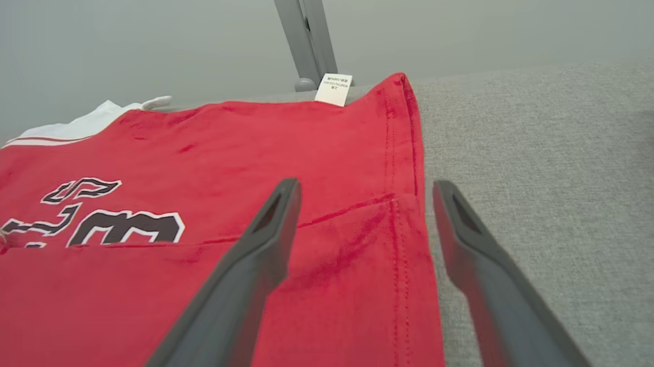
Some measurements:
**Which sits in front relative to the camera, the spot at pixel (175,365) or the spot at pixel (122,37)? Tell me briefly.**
The closer one is the spot at pixel (175,365).

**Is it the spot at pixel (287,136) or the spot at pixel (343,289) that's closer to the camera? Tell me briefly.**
Going with the spot at pixel (343,289).

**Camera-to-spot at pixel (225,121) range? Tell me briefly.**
Depth: 0.29m.

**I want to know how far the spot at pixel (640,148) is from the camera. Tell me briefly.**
0.18m from the camera.

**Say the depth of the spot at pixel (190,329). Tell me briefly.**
Its depth is about 0.07m.

